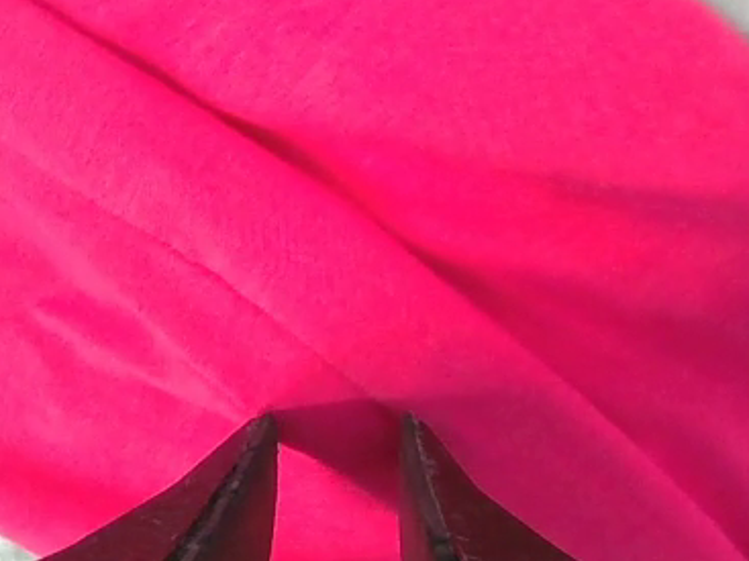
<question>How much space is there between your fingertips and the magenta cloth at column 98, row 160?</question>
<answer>The straight-line distance between the gripper tips and the magenta cloth is 0.067 m.</answer>
